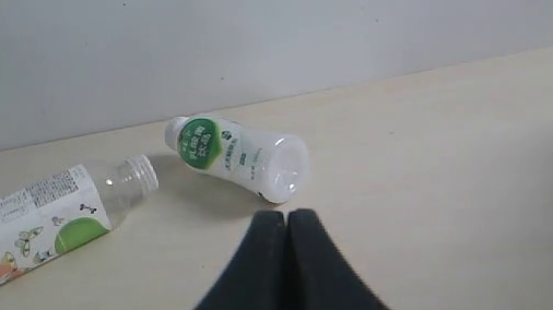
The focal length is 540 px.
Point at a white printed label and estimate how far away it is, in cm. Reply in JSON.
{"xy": [24, 229], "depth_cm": 45.4}
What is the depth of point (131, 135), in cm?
69.7
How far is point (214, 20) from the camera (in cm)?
65.9
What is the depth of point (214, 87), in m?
0.705
